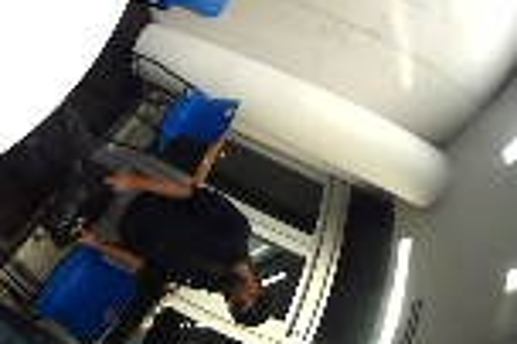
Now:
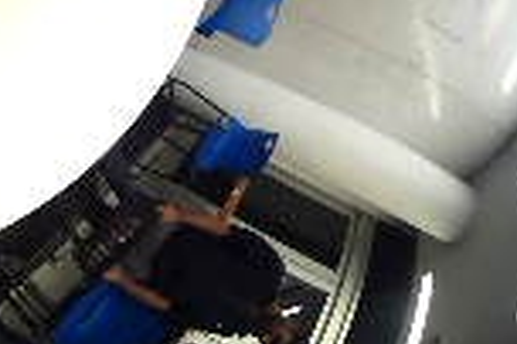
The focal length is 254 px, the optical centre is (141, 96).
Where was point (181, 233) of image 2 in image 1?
[147, 195]
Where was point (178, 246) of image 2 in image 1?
[142, 209]
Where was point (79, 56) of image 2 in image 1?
[10, 29]
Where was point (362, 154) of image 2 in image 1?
[326, 121]
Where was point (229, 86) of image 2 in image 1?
[194, 59]
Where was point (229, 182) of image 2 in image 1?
[200, 152]
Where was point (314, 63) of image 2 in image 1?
[277, 33]
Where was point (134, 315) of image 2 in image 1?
[108, 278]
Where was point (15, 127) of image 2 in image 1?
out of view
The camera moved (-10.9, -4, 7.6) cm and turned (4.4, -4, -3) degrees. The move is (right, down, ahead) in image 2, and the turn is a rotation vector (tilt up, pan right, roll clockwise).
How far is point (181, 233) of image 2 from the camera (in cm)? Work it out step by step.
Match in image 1: (147, 195)
Lens distortion: too large to triangulate
Depth ≈ 101.6 cm
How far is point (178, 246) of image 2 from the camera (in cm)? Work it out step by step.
Match in image 1: (142, 209)
Lens distortion: too large to triangulate
Depth ≈ 97.7 cm
